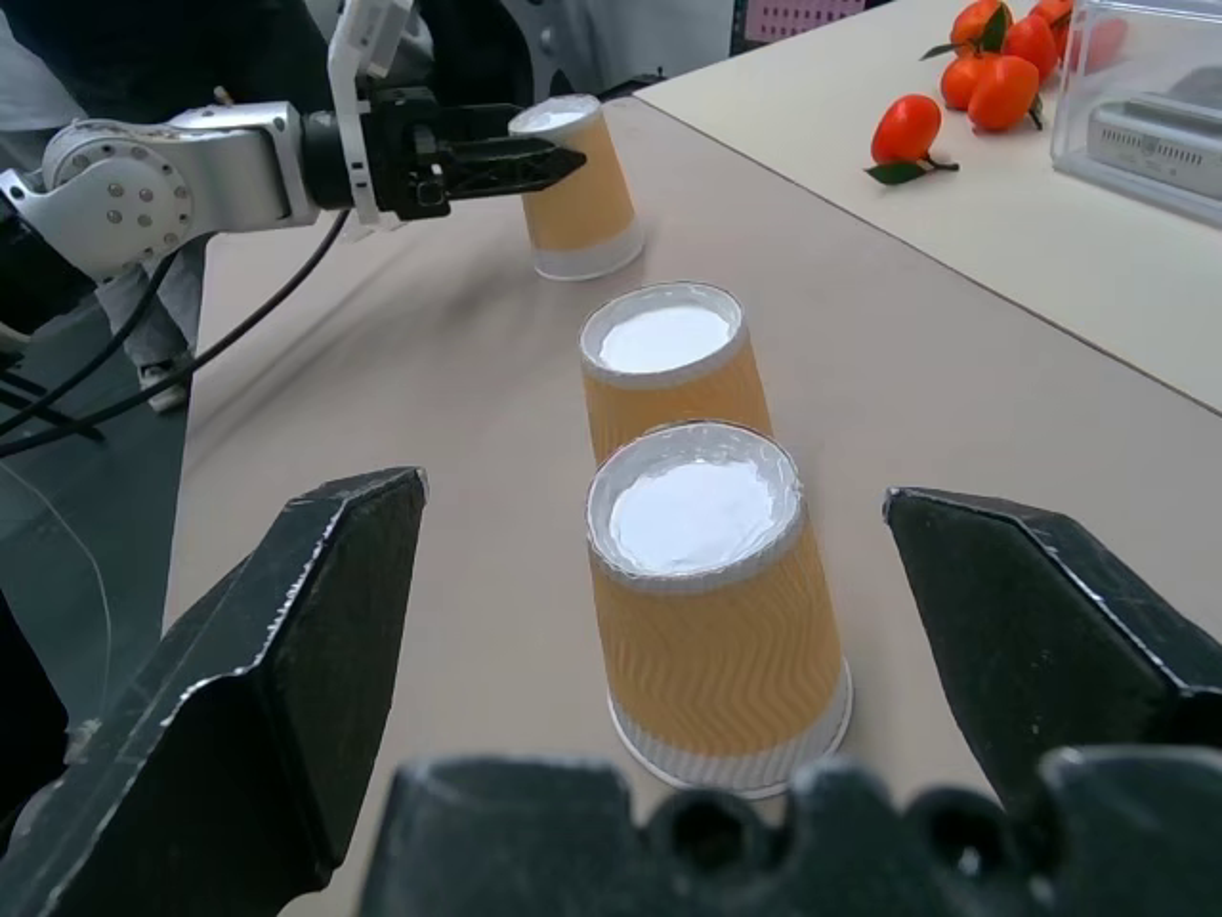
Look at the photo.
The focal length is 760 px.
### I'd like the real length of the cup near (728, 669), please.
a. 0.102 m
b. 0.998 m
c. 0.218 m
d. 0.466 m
a

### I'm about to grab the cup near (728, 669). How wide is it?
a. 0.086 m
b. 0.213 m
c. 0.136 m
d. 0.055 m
d

